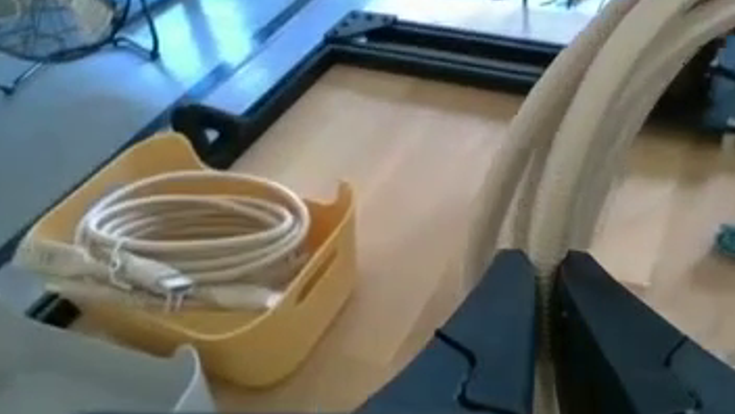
(1) The spot at pixel (362, 356) — depth in m? Digits only.
Solution: 0.47
(2) At what distance from the camera does the spot at pixel (101, 350) appear in m? Digits only.
Solution: 0.44
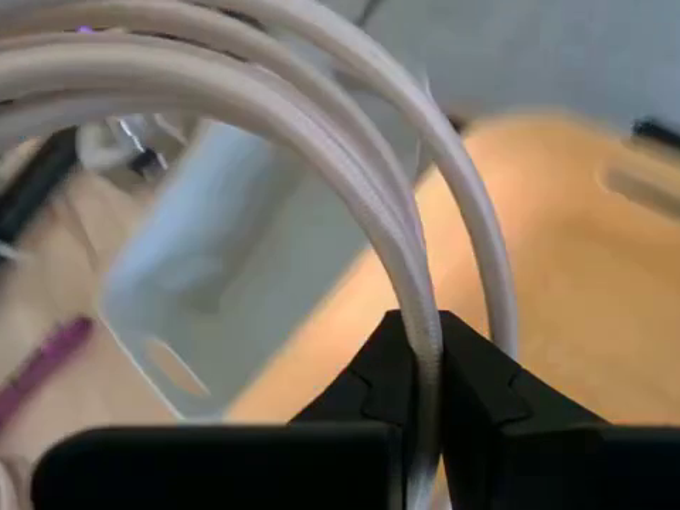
(3) The spot at pixel (639, 309) — depth in m? Digits only.
Solution: 0.18
(4) At what distance from the camera does the spot at pixel (547, 269) appear in m? Digits only.
Solution: 0.20
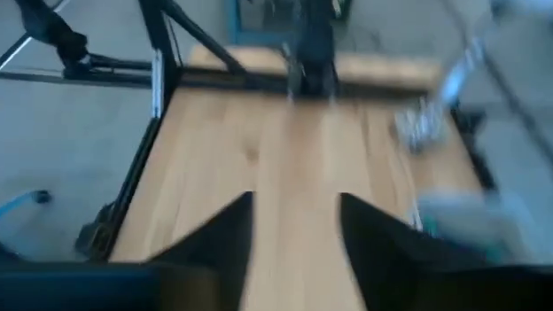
(5) The spot at pixel (287, 69) — depth in m? Digits only.
Solution: 0.79
(6) At what distance from the camera does the spot at pixel (409, 198) appear in m? Digits only.
Solution: 0.58
